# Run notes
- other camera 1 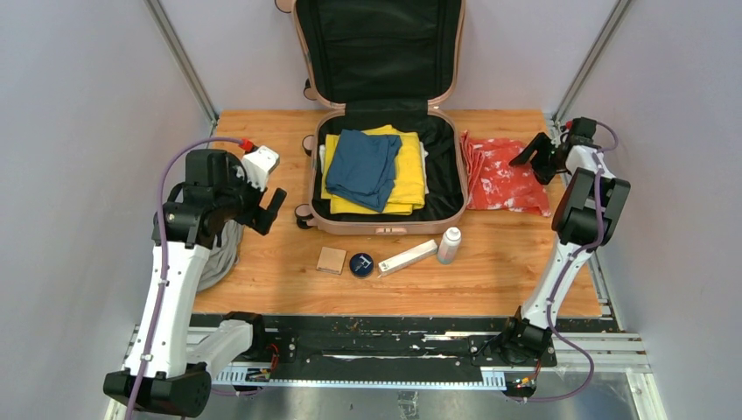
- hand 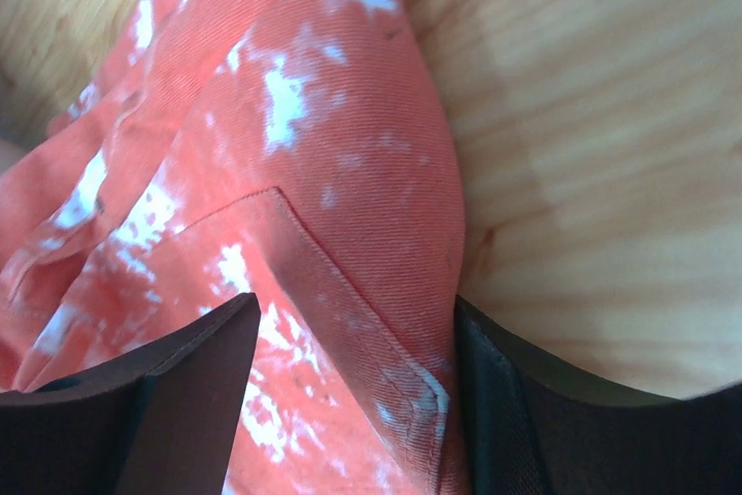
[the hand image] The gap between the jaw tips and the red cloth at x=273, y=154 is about 5.4 cm.
